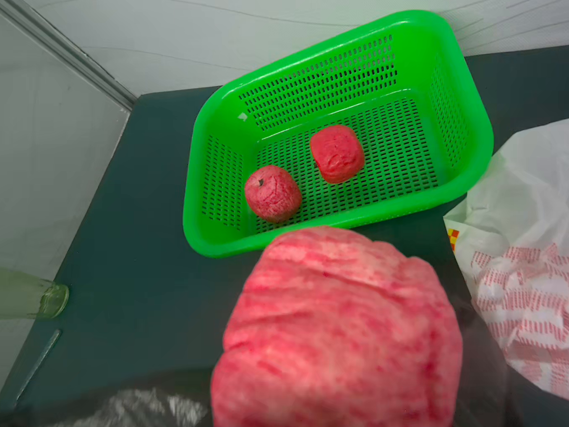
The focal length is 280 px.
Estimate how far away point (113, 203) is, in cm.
59.4
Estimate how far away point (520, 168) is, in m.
0.285
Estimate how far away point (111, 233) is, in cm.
56.1
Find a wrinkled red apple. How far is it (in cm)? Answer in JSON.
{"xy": [273, 195], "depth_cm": 37.3}
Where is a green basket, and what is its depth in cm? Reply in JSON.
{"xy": [385, 79], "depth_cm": 42.9}
